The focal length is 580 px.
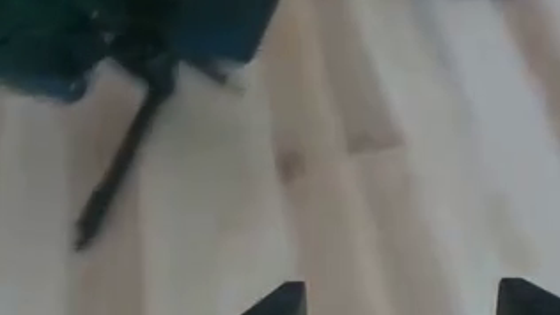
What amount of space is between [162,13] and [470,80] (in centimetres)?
20.1

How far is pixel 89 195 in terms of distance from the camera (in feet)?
1.238

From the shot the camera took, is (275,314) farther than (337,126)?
No

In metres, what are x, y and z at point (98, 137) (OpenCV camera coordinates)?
(-0.119, -0.013, 0.401)

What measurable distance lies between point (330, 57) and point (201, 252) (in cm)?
16.4

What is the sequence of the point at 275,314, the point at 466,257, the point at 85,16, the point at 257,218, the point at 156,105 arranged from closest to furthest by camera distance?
the point at 275,314 < the point at 85,16 < the point at 466,257 < the point at 257,218 < the point at 156,105

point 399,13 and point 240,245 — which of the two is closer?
point 240,245

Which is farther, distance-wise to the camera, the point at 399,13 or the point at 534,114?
the point at 399,13

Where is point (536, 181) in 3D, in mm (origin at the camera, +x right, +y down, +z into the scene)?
(156, 14, 335)

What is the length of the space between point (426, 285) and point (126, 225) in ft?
0.601

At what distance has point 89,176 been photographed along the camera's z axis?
385 mm

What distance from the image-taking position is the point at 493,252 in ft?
1.035

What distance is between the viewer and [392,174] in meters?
0.352

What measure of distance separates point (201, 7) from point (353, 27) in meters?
0.147

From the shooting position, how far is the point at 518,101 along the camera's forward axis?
367 millimetres

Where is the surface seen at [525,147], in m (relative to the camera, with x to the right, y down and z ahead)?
(0.154, -0.006, 0.348)

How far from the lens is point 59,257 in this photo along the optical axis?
14.03 inches

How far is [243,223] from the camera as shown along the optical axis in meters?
0.350

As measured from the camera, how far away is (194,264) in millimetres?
341

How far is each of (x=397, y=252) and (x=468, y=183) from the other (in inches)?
2.50

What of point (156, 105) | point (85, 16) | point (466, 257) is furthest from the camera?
point (156, 105)

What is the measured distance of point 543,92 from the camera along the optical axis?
14.48 inches

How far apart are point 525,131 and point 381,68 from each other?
106 mm
